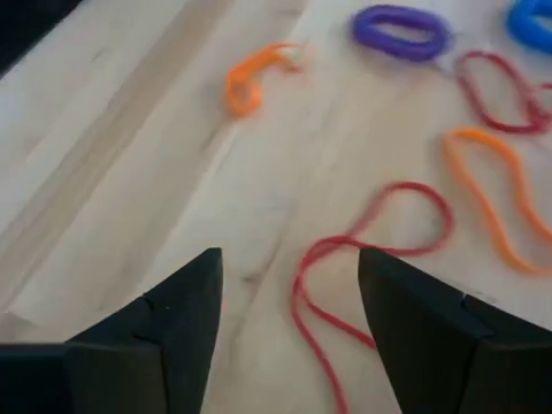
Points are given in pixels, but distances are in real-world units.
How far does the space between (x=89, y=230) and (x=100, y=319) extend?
4.0 centimetres

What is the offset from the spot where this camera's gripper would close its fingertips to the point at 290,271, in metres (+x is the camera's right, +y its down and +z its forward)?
(-0.001, 0.008, 0.044)

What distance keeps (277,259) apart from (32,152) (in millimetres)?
133

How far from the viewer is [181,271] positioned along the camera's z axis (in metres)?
0.086

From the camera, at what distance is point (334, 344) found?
0.461ft

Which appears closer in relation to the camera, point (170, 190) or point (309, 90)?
point (170, 190)

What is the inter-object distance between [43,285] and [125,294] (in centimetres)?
3.5

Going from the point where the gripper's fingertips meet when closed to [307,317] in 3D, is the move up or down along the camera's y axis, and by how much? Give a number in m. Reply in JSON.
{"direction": "down", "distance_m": 0.025}

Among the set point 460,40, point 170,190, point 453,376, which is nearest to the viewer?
point 453,376

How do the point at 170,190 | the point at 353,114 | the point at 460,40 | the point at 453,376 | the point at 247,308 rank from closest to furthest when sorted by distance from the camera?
the point at 453,376
the point at 247,308
the point at 170,190
the point at 353,114
the point at 460,40

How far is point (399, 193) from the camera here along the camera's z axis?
0.173 metres

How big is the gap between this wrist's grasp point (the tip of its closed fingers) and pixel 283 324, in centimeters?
4.4

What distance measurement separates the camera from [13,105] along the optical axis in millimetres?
195

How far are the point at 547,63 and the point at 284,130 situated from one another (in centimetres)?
15.8

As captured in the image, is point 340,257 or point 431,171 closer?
point 340,257

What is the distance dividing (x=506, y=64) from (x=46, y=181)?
9.85 inches

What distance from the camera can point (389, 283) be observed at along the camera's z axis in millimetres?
88

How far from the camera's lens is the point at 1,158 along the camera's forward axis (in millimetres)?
179

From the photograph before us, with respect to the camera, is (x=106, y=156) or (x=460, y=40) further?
(x=460, y=40)

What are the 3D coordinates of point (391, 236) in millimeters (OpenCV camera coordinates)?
(49, 13, 163)

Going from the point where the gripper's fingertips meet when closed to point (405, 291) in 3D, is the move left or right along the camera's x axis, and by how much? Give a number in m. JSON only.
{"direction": "right", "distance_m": 0.021}

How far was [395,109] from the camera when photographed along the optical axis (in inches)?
7.78

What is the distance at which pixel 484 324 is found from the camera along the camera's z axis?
65 mm

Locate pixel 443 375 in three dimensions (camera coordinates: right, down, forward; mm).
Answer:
(30, 31, 69)

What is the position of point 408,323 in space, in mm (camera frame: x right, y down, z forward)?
(28, 25, 81)

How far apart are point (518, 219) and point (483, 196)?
0.055ft

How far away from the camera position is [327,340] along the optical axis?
0.141 metres
